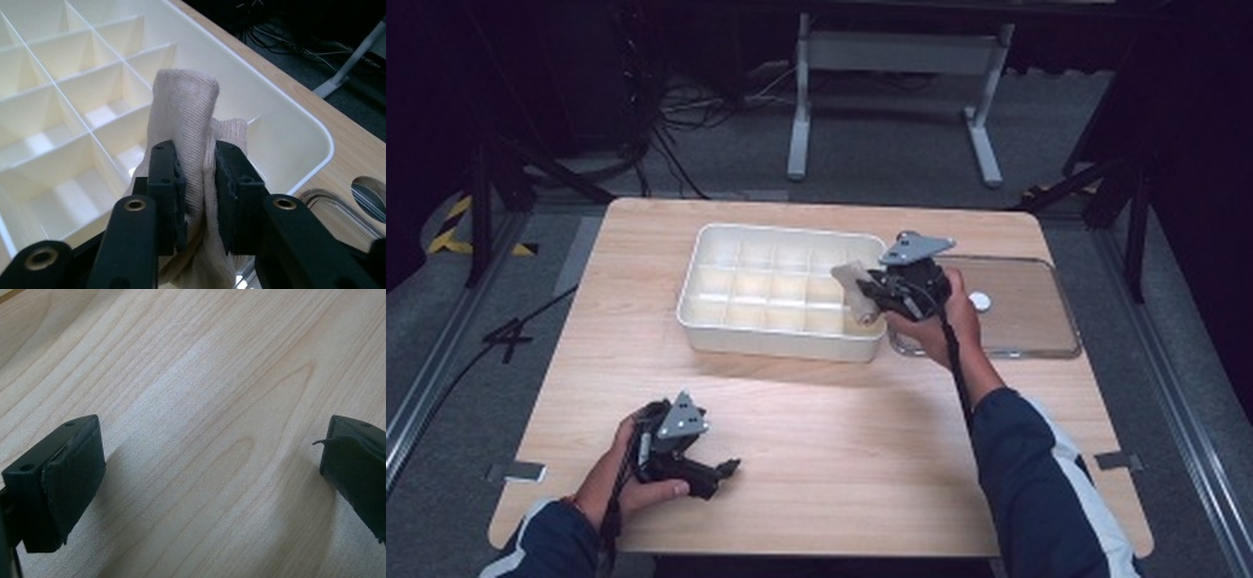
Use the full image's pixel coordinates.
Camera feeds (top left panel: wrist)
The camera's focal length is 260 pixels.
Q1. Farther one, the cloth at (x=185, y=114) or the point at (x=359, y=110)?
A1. Probably the point at (x=359, y=110).

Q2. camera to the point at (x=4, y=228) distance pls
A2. 10.5 centimeters from the camera.

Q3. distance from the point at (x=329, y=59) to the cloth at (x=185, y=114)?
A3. That's roughly 210.9 centimeters.

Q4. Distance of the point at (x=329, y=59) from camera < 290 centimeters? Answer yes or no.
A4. Yes

